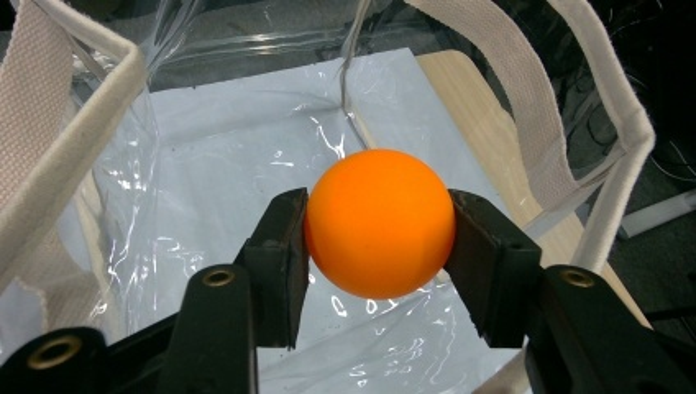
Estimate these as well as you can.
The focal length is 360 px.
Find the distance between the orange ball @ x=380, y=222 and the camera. 83 millimeters
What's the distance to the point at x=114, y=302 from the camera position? 246 millimeters
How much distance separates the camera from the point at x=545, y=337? 66 millimeters
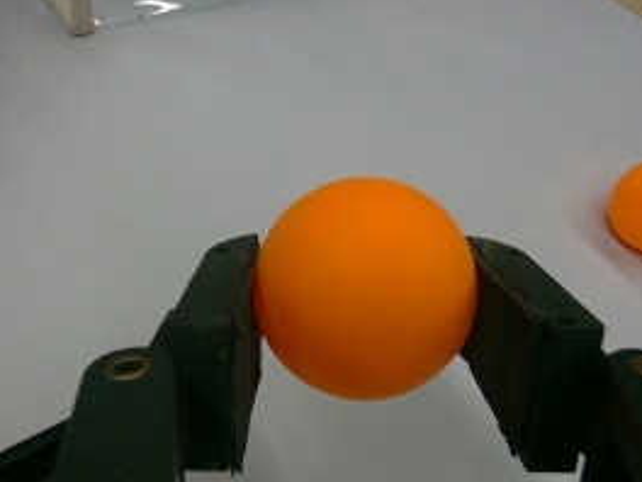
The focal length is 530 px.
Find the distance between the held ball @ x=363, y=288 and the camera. 79 millimeters
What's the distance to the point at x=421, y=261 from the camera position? 81 millimeters
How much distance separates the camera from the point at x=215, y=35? 267 millimeters
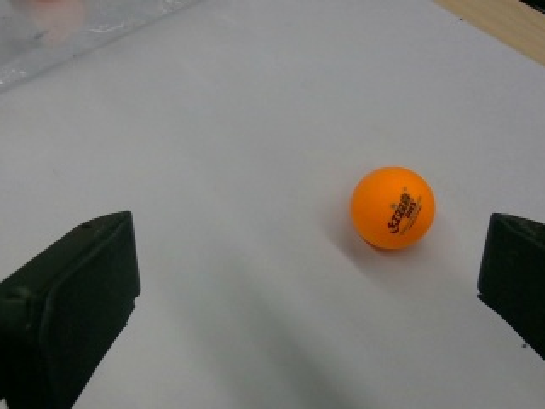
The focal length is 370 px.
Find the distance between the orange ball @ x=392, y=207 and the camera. 162 millimeters
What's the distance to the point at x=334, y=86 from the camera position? 244 millimeters
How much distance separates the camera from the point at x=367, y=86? 245 millimeters
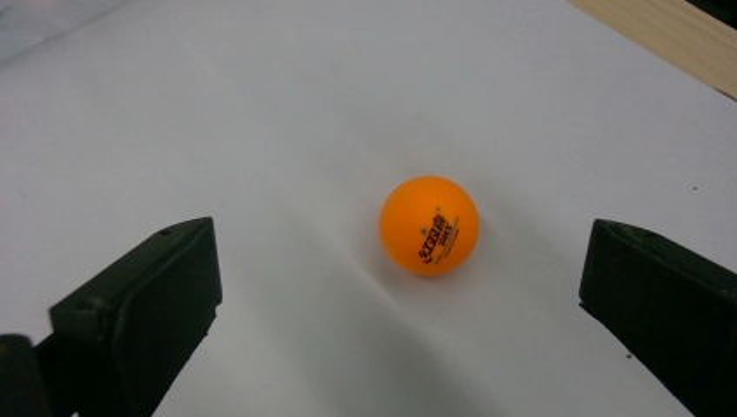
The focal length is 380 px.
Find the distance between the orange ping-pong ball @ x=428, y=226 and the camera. 134 millimeters
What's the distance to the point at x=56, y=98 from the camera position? 192 millimeters
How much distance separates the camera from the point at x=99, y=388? 50 millimeters
